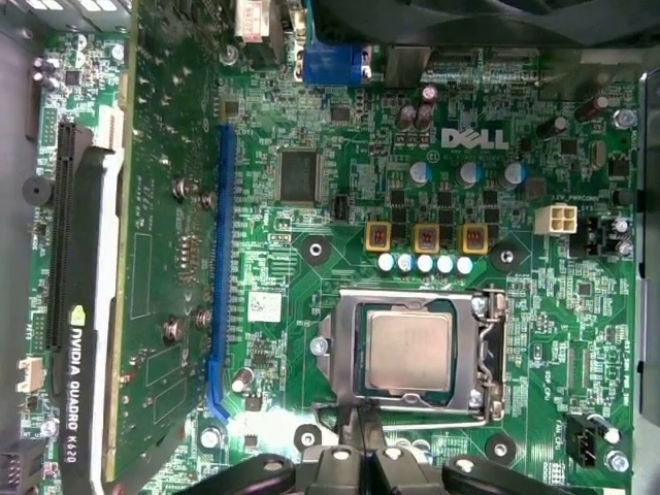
- the graphics card located at (89, 309) depth (from camera): 9 centimeters.
- estimated depth of the socket located at (494, 356): 16 centimeters.
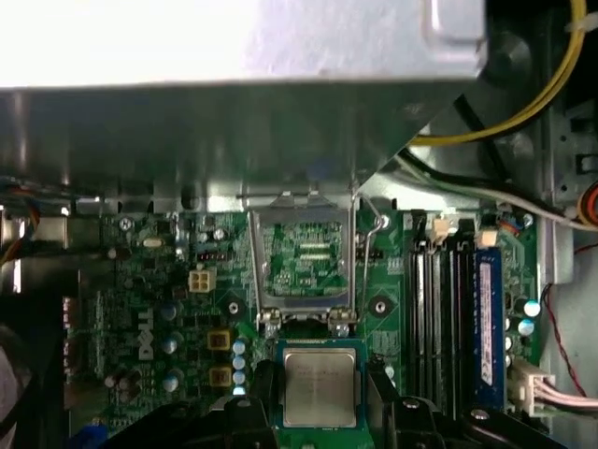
- the cpu located at (320, 382) depth (from camera): 15 centimeters.
- estimated depth of the spot at pixel (419, 373): 19 centimeters.
